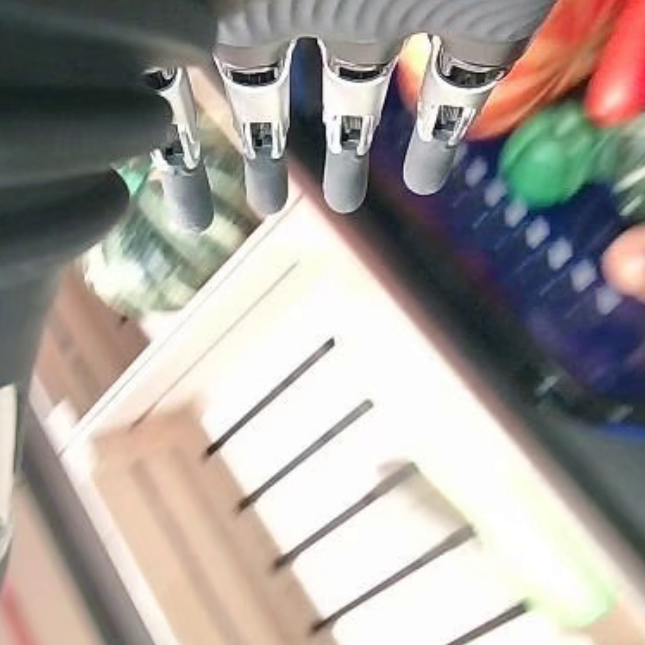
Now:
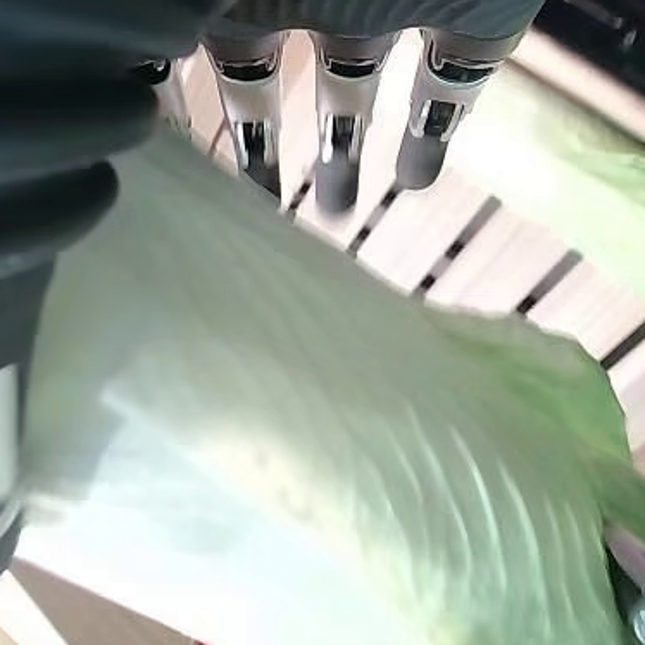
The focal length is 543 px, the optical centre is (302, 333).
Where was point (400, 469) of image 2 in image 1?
out of view
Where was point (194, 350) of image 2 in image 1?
out of view
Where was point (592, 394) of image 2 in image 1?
out of view
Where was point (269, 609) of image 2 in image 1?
out of view
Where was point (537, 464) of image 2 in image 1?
out of view
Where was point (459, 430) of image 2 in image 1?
out of view
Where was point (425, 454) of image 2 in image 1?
out of view
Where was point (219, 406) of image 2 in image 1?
out of view
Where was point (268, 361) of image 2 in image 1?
out of view
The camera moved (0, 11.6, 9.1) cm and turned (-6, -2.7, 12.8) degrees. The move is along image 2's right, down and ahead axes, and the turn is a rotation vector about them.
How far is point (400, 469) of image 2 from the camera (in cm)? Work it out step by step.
Same point in image 1: out of view, so can't triangulate
Depth by eye: about 10.2 cm
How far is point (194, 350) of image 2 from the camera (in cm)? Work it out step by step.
Same point in image 1: out of view, so can't triangulate
Depth by eye: about 8.9 cm
